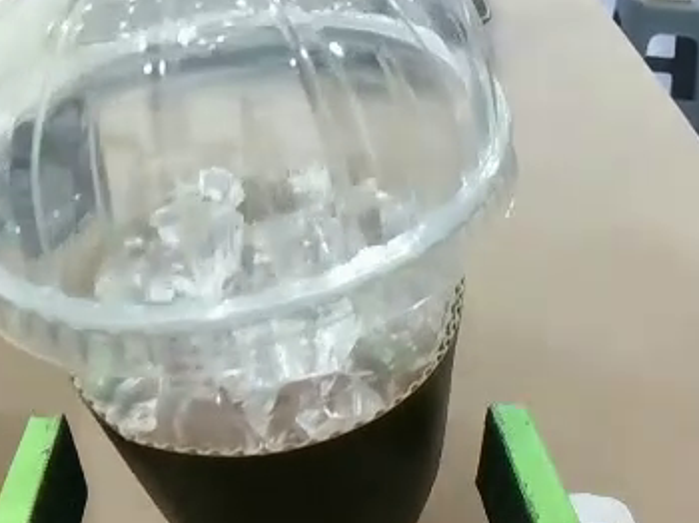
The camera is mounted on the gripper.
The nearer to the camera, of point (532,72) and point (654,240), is point (654,240).
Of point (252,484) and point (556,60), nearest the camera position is point (252,484).
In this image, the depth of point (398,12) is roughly 8.3 cm.
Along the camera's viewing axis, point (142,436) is 10.5 cm out.
